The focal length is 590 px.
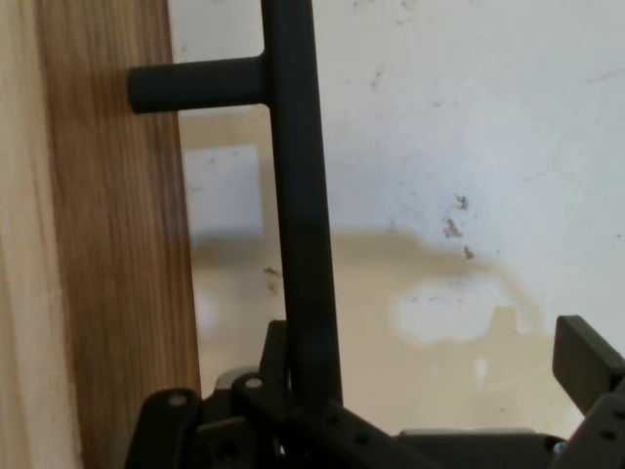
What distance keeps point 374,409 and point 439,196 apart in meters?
0.091

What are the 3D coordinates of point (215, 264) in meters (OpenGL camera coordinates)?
(-0.041, -0.013, -0.244)

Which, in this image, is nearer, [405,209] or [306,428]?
[306,428]

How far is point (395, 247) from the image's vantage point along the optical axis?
0.784ft

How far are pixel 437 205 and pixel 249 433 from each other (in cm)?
14.1

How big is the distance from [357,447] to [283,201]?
7.3 cm

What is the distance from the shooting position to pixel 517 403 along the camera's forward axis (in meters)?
0.238

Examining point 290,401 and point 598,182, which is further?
point 598,182

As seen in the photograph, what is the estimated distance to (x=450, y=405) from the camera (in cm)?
24.0

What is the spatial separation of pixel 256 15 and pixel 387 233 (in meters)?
0.103

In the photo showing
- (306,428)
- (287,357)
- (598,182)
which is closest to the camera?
(306,428)

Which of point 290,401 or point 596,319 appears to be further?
point 596,319

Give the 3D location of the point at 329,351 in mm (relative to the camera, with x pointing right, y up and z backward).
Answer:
(4, -31, -158)

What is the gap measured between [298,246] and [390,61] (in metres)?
0.114

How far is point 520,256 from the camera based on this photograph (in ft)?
0.774

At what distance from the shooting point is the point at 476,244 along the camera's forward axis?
0.777ft

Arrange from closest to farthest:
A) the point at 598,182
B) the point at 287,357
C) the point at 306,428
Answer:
1. the point at 306,428
2. the point at 287,357
3. the point at 598,182

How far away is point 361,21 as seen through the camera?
237 millimetres

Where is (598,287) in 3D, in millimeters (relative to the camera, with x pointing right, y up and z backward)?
(112, -21, -234)

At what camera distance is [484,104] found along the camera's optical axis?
9.24 inches

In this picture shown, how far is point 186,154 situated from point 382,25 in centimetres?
9.5

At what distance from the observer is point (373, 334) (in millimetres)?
241

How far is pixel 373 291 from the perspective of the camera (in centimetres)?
24.0
